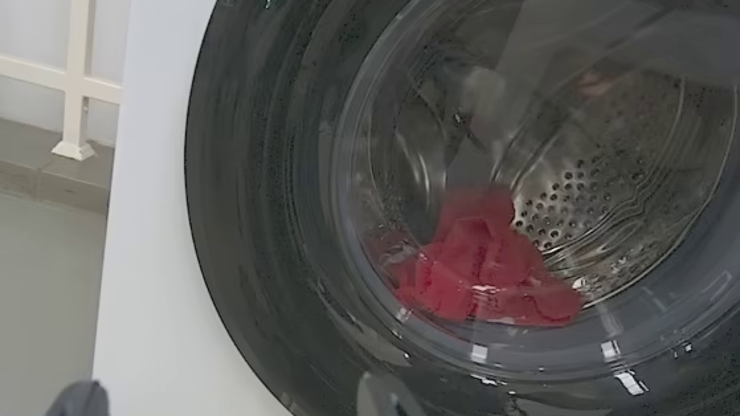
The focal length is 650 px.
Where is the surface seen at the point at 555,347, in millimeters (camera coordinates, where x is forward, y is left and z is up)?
(518, -140, -108)

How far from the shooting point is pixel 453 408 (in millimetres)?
473

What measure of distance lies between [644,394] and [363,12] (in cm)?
31.9

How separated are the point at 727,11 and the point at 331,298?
0.962 feet

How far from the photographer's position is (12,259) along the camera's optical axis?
0.93 m

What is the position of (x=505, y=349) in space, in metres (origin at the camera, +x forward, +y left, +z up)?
(0.522, -0.104, -0.111)

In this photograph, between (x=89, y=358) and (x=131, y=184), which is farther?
(x=89, y=358)

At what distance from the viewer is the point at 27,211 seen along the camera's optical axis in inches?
42.66

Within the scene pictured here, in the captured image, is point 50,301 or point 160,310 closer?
point 160,310

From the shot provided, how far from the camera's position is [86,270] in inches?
38.48

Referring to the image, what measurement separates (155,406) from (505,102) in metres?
0.36

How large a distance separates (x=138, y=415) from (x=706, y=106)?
46.7cm

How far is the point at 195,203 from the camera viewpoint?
1.354ft

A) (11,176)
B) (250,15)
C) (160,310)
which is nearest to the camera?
(250,15)

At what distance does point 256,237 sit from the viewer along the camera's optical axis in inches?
17.09

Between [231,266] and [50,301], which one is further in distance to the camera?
[50,301]

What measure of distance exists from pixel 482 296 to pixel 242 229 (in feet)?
0.71

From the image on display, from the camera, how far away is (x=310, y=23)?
39.0cm

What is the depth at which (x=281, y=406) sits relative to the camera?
1.637 ft

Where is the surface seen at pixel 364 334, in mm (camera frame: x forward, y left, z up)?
(477, 4, -94)

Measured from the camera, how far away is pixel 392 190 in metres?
0.50

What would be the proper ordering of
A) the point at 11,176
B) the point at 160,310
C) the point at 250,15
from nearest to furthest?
the point at 250,15
the point at 160,310
the point at 11,176

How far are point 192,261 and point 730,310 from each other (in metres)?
0.36
